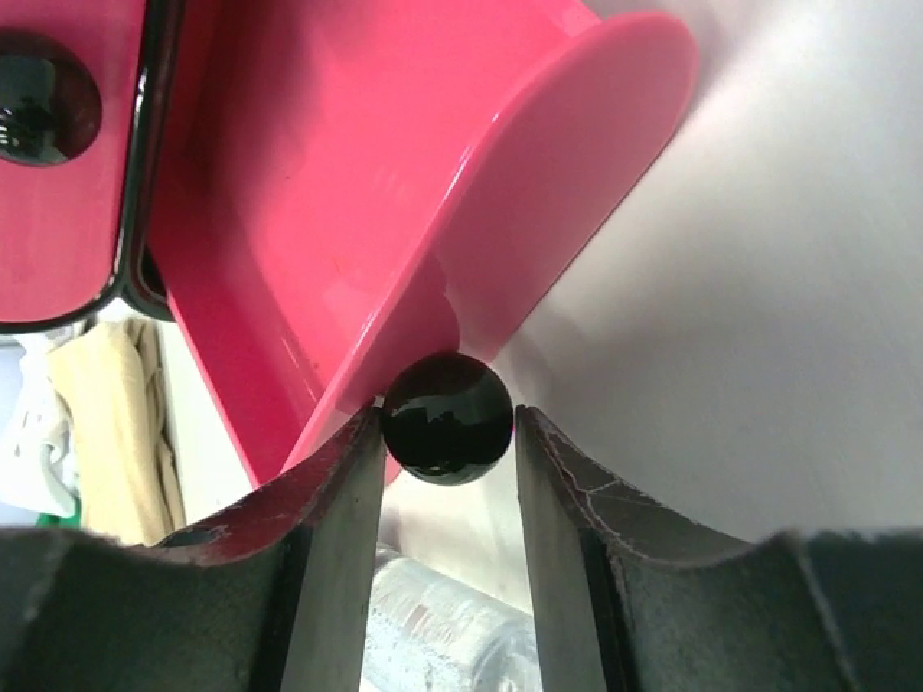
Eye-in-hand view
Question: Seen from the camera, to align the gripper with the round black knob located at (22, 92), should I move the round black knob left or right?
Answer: Right

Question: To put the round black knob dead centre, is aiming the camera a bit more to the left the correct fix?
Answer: Yes

